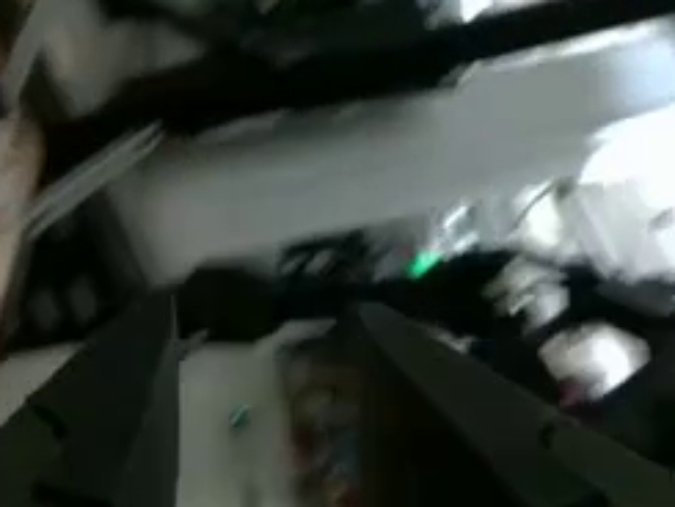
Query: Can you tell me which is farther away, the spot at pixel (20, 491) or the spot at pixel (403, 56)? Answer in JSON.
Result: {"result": "spot at pixel (403, 56)"}
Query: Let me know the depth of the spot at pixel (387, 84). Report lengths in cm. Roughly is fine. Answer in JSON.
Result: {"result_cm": 85}
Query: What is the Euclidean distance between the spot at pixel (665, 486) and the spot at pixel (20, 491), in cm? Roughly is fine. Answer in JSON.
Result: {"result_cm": 5}
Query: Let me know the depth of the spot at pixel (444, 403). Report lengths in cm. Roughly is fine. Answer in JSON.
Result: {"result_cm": 8}
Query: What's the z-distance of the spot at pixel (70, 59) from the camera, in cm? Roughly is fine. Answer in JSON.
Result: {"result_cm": 69}
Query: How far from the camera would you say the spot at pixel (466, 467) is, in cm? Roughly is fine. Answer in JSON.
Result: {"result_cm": 8}
